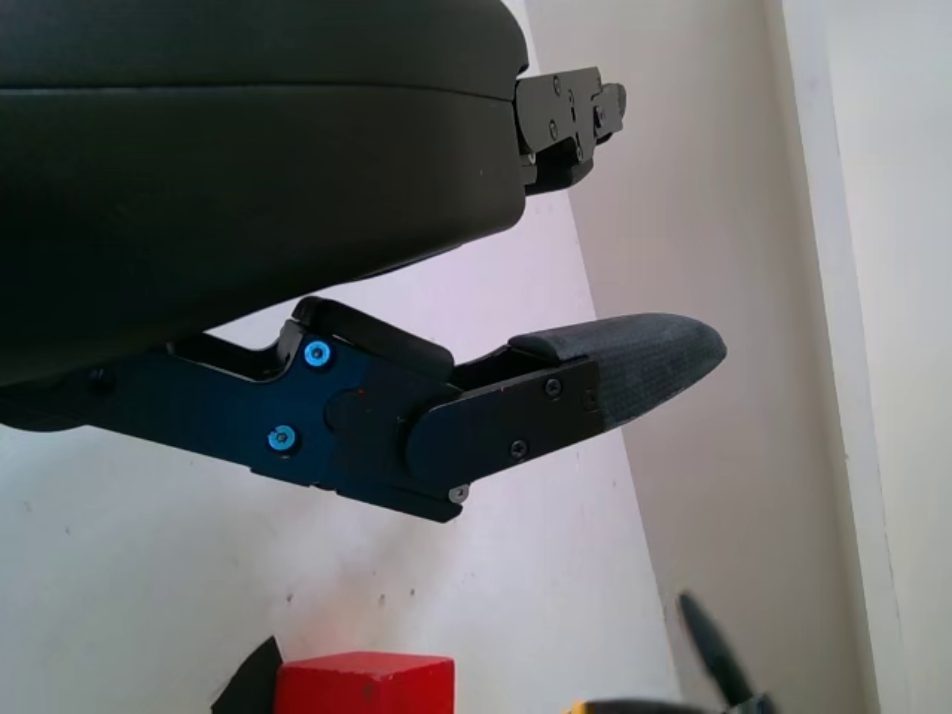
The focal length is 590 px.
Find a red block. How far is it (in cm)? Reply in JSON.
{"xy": [354, 683], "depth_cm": 17.0}
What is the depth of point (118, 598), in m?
0.145
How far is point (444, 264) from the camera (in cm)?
30.3
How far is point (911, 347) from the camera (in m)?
0.467
